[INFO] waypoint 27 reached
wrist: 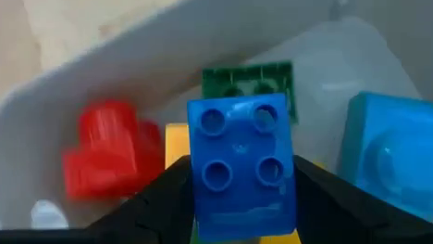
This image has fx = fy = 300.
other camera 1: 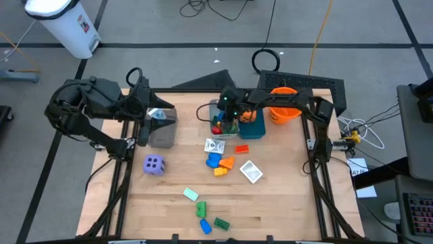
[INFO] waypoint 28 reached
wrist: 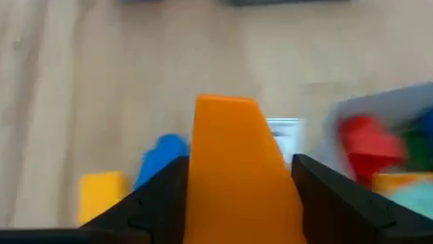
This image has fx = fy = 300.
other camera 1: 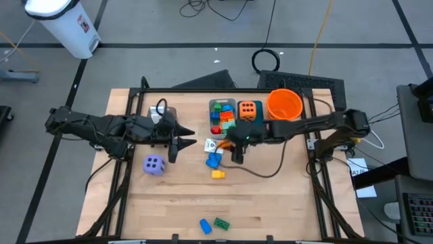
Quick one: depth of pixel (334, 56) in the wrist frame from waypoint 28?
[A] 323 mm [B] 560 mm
[A] 323 mm
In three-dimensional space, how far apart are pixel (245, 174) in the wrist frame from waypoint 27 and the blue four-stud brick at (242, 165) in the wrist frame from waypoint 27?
3 mm.
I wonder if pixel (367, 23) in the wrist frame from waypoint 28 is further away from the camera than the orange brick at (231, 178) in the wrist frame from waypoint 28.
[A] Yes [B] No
[A] Yes
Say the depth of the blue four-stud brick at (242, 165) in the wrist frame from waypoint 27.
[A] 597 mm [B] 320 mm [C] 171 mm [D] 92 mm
[D] 92 mm
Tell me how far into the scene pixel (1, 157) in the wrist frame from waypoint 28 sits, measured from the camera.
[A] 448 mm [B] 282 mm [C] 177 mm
[B] 282 mm
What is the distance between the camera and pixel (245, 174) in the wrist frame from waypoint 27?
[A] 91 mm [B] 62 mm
[A] 91 mm
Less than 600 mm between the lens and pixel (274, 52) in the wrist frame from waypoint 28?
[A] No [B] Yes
[B] Yes
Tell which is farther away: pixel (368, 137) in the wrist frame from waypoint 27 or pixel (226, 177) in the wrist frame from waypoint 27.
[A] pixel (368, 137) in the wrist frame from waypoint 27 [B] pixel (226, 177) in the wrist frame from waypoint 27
[A] pixel (368, 137) in the wrist frame from waypoint 27
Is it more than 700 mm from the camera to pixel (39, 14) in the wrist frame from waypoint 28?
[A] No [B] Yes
[A] No
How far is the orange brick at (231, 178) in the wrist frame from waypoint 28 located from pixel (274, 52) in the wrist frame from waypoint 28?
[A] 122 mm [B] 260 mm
[B] 260 mm
